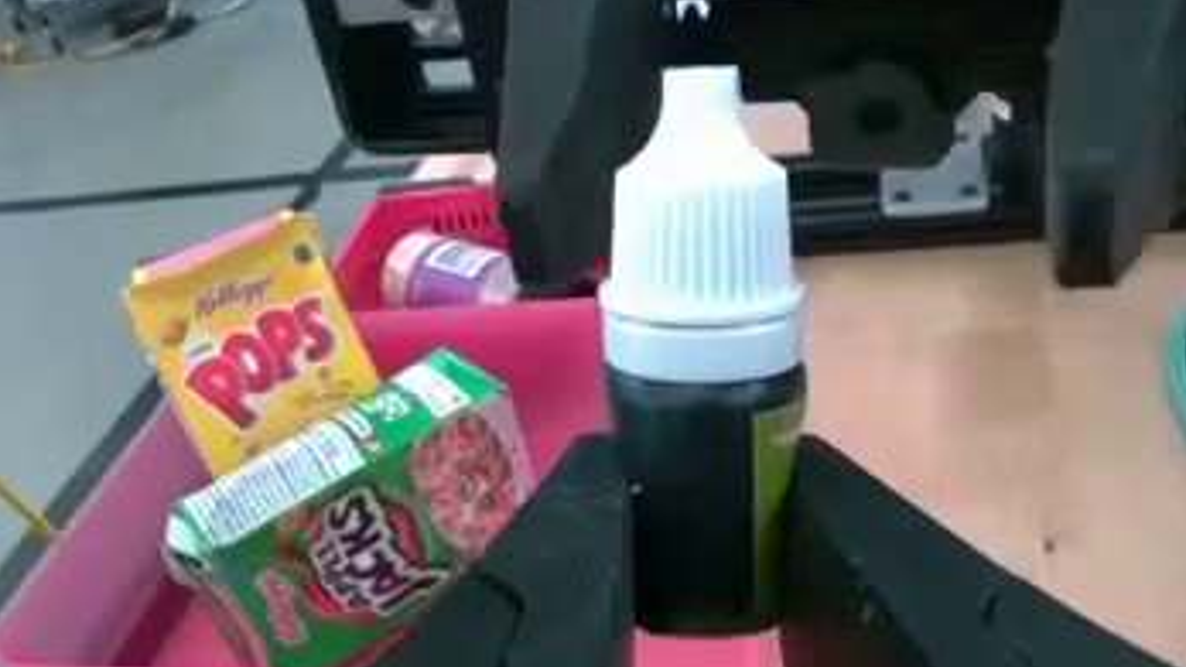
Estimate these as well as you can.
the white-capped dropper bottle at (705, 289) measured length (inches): 1.9
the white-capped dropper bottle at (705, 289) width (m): 0.017
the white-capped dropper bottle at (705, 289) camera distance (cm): 9.1
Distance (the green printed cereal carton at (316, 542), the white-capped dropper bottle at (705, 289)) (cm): 31.7
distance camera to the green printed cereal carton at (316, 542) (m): 0.376
